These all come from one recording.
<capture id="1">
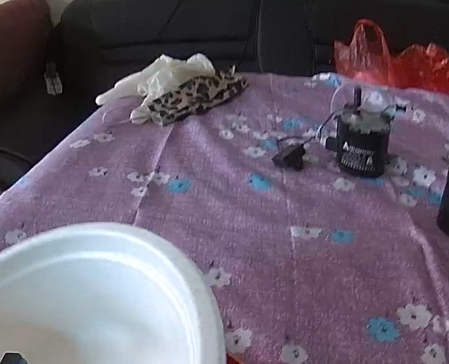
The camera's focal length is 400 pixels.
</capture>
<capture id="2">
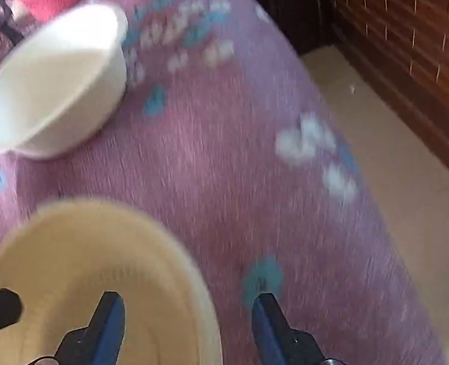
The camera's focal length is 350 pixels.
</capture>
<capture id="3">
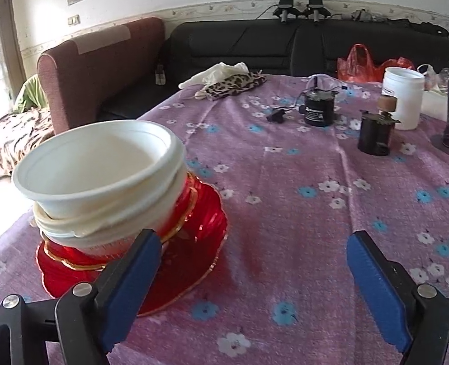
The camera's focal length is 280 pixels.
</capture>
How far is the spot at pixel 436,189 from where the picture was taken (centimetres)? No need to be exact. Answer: 31cm
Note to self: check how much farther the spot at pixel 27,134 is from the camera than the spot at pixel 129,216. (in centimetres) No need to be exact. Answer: 144cm
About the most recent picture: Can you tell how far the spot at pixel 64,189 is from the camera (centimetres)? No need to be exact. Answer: 25cm
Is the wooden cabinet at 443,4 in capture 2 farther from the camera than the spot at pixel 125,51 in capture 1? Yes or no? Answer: no
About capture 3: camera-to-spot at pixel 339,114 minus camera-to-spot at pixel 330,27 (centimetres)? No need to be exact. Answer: -80cm
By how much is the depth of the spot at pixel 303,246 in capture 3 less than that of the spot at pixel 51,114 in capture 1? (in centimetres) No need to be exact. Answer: 107cm
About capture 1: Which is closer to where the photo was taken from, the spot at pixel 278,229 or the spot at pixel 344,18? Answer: the spot at pixel 278,229
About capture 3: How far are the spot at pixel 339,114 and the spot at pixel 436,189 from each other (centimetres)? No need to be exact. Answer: 26cm
